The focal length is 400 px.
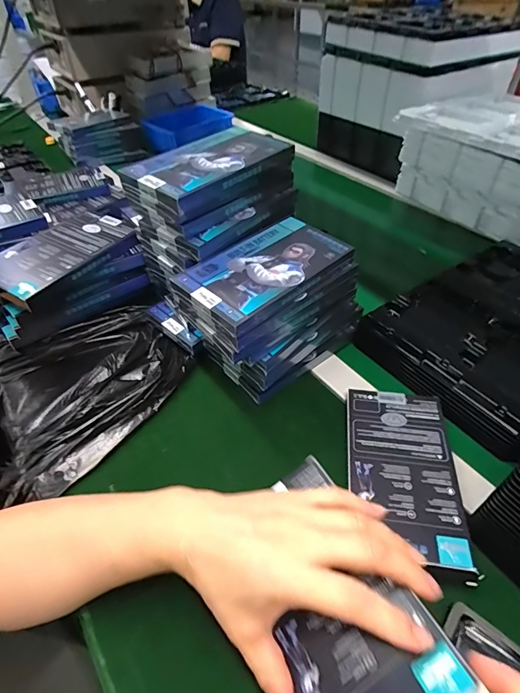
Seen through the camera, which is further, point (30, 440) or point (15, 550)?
point (30, 440)

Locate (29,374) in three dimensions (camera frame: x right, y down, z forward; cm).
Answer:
(-27.2, 3.3, 46.8)

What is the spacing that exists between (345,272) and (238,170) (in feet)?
0.493

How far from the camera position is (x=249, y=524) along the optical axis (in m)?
0.252

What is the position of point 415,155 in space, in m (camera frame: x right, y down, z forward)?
(0.290, -0.356, 0.737)

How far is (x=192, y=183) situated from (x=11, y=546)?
332mm

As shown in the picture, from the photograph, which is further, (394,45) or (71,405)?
(394,45)

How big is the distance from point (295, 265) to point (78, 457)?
28.1 centimetres

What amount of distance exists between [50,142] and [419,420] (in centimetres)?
110.0

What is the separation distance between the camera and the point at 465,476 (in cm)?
35.8

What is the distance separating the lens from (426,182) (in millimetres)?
754

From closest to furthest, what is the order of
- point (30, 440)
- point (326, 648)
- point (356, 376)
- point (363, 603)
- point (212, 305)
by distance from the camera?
point (363, 603), point (326, 648), point (212, 305), point (30, 440), point (356, 376)

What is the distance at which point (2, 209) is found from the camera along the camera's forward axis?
51.9cm

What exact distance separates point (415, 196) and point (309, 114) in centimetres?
66.3

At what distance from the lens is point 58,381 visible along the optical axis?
0.462 metres

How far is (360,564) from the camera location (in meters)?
0.234

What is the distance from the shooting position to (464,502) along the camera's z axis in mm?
340

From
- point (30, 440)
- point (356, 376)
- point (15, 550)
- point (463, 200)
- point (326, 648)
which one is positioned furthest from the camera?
point (463, 200)

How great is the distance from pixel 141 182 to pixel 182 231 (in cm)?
5.8

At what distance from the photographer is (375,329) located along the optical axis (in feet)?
1.612

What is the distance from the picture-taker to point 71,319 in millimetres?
476

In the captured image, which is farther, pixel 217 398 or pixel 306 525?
pixel 217 398

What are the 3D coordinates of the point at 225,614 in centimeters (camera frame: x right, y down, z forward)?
(-2.1, 16.3, 24.1)
